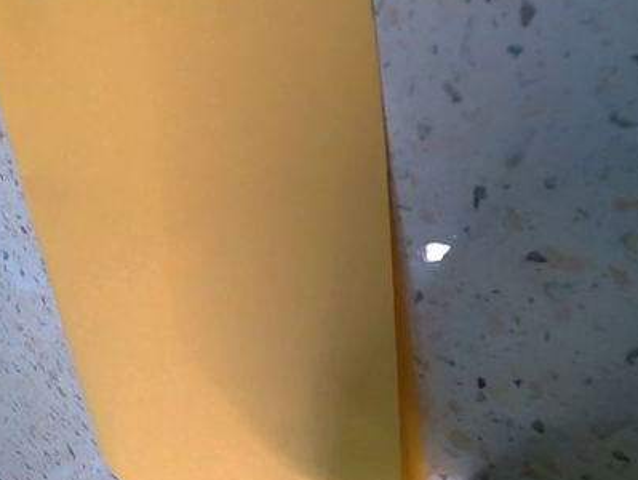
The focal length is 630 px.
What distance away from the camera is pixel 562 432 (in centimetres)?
7.2

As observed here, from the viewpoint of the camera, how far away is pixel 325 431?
103mm

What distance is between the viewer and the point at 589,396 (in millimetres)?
68

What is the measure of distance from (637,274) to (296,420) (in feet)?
0.22

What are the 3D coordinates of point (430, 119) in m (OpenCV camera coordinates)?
(0.012, -0.013, 0.069)

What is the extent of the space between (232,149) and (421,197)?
32mm

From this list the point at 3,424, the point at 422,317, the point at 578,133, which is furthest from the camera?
the point at 3,424

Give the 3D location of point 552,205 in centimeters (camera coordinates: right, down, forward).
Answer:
(2.4, -0.3, 6.3)

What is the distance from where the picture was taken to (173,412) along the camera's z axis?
0.458 ft

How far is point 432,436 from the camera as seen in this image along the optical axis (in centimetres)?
8.7

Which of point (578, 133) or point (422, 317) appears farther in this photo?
point (422, 317)

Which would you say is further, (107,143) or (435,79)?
(107,143)

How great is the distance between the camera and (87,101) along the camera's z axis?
0.375 feet

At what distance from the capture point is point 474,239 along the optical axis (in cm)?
7.1

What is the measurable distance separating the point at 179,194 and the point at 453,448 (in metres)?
0.06

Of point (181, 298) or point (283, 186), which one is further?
point (181, 298)

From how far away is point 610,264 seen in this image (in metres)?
0.06

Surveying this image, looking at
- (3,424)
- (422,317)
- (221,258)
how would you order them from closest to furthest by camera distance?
(422,317) < (221,258) < (3,424)

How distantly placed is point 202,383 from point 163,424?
0.03 metres

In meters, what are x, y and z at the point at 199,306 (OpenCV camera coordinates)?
(-0.022, 0.012, 0.115)

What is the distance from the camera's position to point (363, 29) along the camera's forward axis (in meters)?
0.07

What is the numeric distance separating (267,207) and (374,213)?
0.02 metres

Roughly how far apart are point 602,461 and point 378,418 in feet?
0.11
